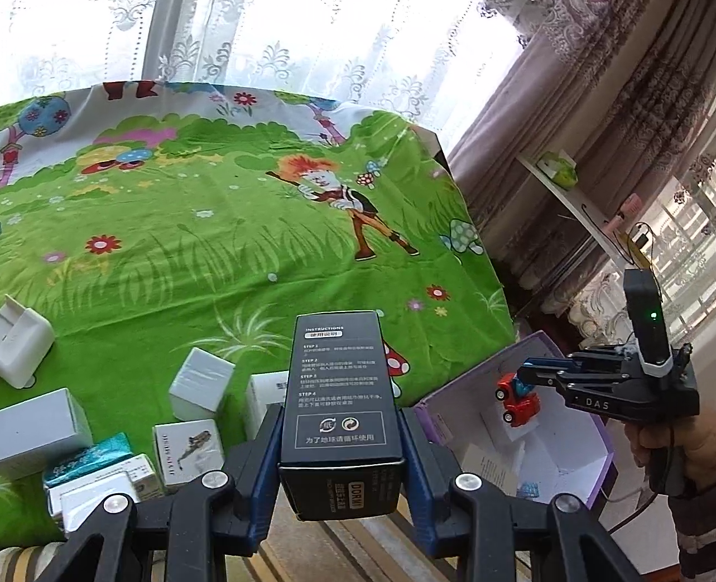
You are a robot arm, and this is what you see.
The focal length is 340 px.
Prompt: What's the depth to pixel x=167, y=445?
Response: about 16.9cm

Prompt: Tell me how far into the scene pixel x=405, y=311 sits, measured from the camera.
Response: about 39.5cm

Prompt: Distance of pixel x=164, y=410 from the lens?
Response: about 21.7cm

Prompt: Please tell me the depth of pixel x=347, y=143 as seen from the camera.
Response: about 62.3cm

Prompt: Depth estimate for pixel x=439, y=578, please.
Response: about 12.9cm

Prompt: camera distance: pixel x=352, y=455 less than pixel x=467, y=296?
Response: yes

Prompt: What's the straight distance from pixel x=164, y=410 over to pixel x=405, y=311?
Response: about 27.5cm

